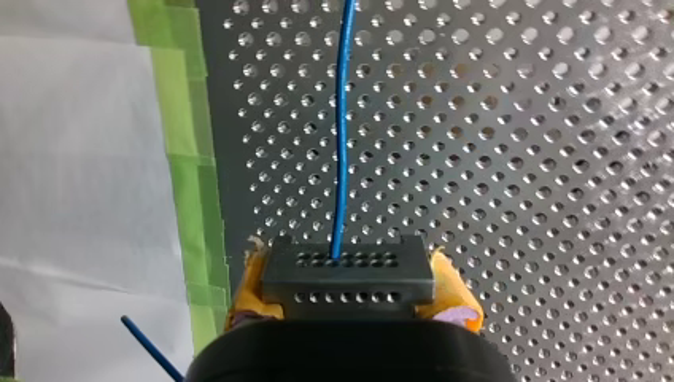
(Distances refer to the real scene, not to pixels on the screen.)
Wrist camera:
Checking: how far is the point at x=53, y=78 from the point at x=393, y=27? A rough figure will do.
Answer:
27 centimeters
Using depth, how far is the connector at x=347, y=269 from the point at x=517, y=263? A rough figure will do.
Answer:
27 centimeters
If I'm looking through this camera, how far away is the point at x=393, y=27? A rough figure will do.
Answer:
30 centimeters
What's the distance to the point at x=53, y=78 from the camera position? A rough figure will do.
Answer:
37 centimeters
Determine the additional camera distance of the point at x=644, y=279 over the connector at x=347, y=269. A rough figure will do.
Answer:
22 centimeters
